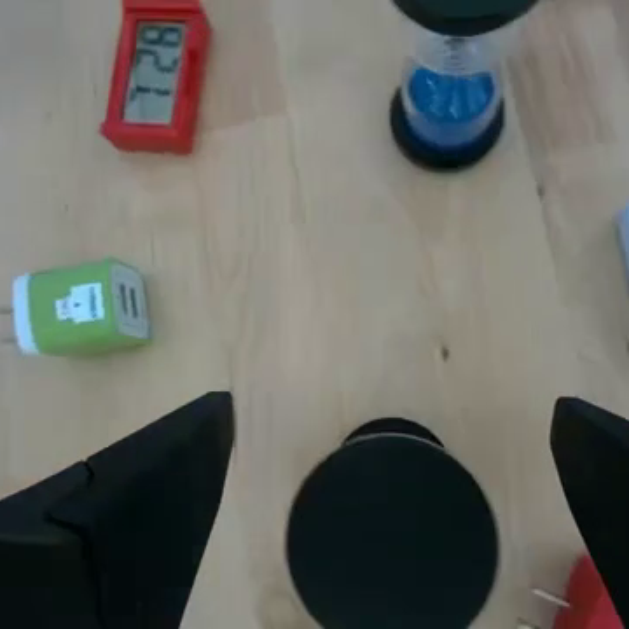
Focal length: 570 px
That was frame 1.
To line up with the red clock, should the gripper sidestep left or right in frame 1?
left
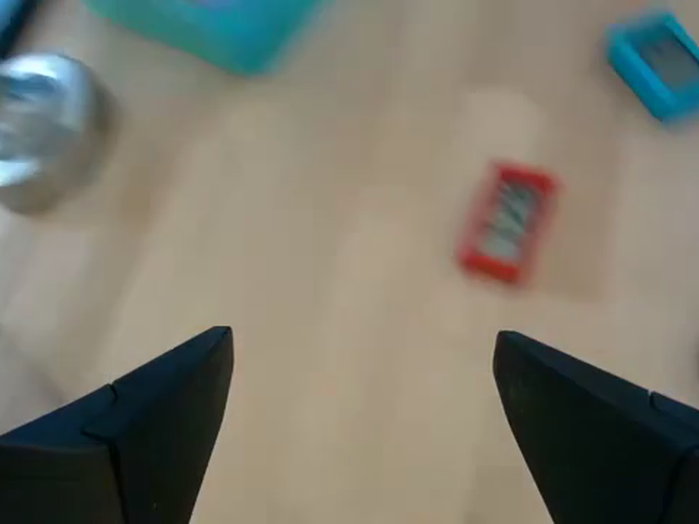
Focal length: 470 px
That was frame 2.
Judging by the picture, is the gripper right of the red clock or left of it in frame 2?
left
